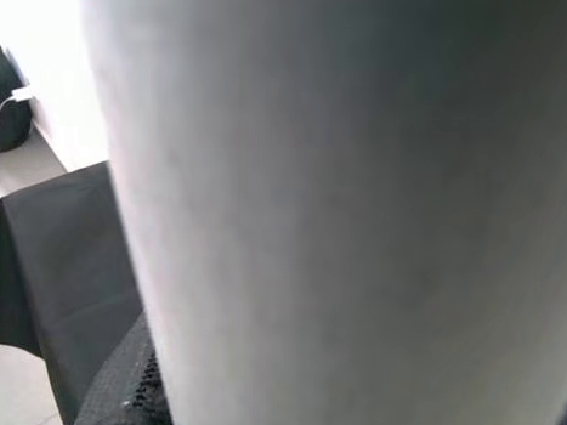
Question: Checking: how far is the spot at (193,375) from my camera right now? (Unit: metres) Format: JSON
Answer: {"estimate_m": 0.059}

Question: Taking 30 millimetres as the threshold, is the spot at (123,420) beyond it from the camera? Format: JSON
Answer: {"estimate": true}

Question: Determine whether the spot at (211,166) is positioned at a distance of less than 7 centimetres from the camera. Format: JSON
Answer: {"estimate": true}

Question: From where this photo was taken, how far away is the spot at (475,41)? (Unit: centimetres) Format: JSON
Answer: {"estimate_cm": 3.7}

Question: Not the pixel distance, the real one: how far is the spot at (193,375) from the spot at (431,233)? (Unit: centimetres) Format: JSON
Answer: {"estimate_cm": 3.3}

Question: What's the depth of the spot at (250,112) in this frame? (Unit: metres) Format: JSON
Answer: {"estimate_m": 0.040}

